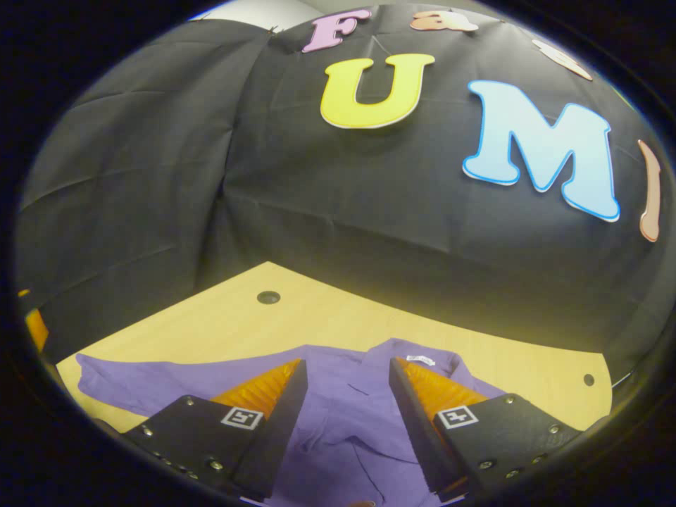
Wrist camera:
If you measured from the camera, would pixel (488, 200) or pixel (186, 383) be closer?
pixel (186, 383)
Guess how far pixel (315, 229) is from the lens. In cm, please. Digits only.
56.8
Is pixel (440, 192) more distant from the camera than 88cm?
nope
Looking at this photo, what's the depth of pixel (193, 291)? In cm, please. Digits only.
78.3
How far is pixel (415, 117) from where the picture was taken? In cm, please. Digits only.
38.8
Depth of pixel (410, 117) from the viewer? In cm, please. Digits only.
39.3
